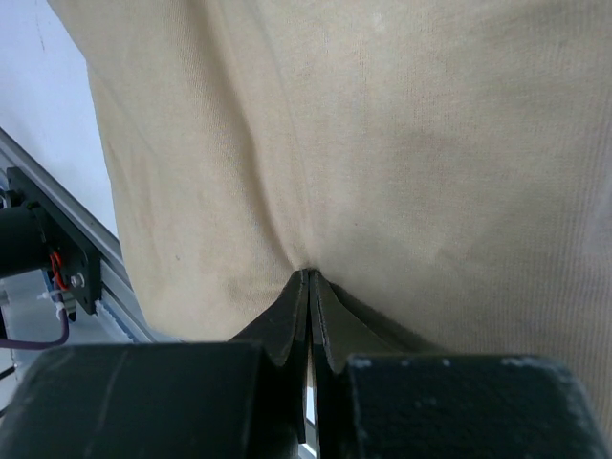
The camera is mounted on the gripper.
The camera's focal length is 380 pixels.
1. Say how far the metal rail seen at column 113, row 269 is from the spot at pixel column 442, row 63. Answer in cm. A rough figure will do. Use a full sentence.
The vector from the metal rail seen at column 113, row 269 to the spot at pixel column 442, row 63 has a length of 29 cm.
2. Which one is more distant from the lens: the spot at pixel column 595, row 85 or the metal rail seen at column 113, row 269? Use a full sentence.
For the spot at pixel column 595, row 85 versus the metal rail seen at column 113, row 269, the deeper object is the metal rail seen at column 113, row 269.
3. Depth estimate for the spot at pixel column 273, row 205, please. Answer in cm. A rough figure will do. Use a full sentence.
The spot at pixel column 273, row 205 has a depth from the camera of 15 cm.
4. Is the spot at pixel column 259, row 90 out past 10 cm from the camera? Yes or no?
Yes
